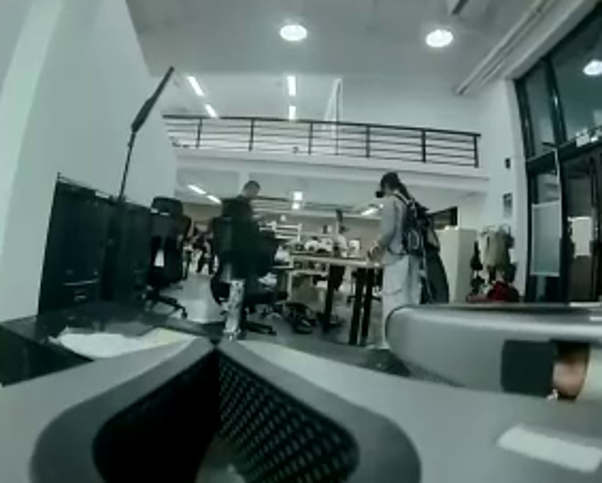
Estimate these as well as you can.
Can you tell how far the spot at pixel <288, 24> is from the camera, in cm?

about 522.6cm

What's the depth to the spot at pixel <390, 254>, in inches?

about 107.1in

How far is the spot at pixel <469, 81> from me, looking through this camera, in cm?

about 600.3cm

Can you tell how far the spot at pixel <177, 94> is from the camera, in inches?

about 268.7in

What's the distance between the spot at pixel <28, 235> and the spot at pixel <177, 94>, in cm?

about 714.3cm

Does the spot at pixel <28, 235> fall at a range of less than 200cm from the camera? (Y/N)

Y

